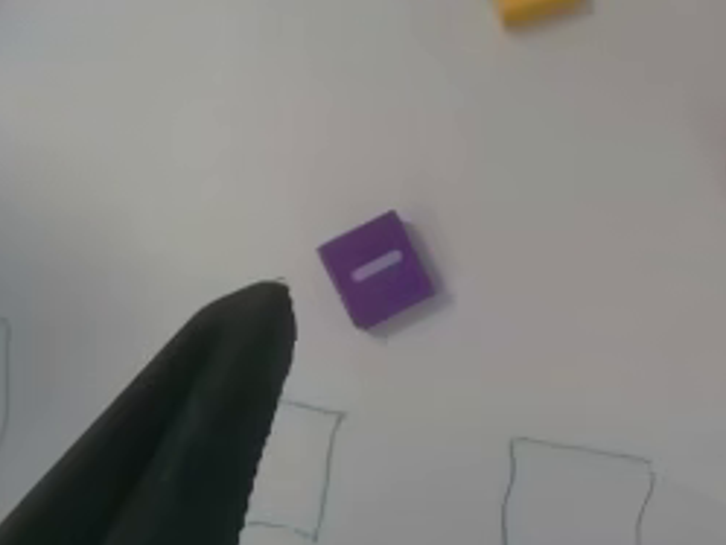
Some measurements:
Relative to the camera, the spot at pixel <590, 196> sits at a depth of 33.1 cm.
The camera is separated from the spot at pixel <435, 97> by 34.6 cm.
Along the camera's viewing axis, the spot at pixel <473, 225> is 33.6 cm out.
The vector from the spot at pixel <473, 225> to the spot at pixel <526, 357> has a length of 5.0 cm.
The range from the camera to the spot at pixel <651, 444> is 31.3 cm.
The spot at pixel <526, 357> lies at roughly 32.5 cm from the camera.
